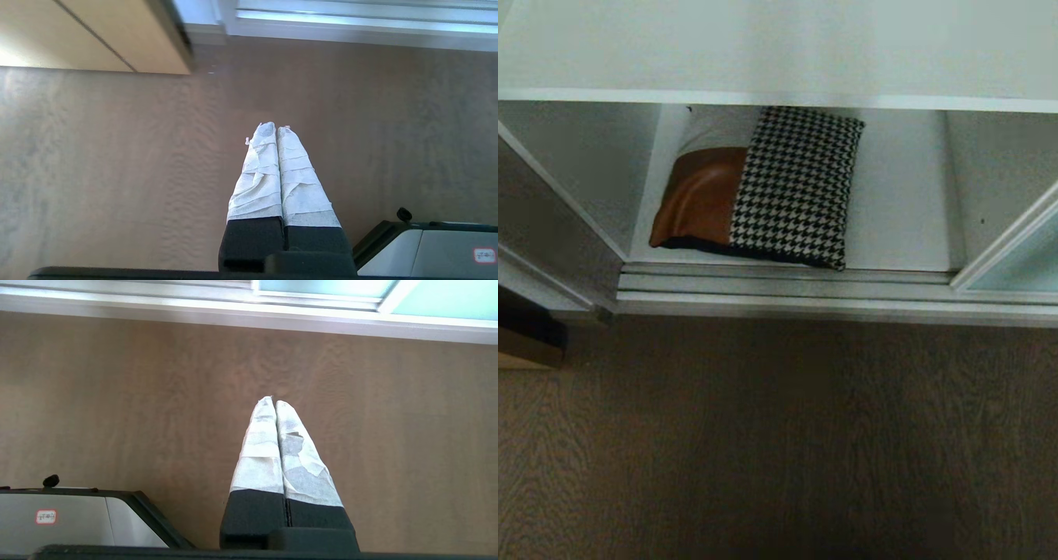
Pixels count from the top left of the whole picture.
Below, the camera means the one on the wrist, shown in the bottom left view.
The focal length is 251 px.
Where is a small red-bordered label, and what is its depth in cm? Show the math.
Pixel: (46, 516)
Endpoints: (35, 517), (56, 517)
Apparent size = 56 - 35 = 21 px
Real size ≈ 3.2 cm
Distance = focal length × real size / apparent size = 251 × 3.2 / 21 = 38.2 cm
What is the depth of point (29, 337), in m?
0.71
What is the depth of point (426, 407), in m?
0.68
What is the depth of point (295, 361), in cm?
69.8
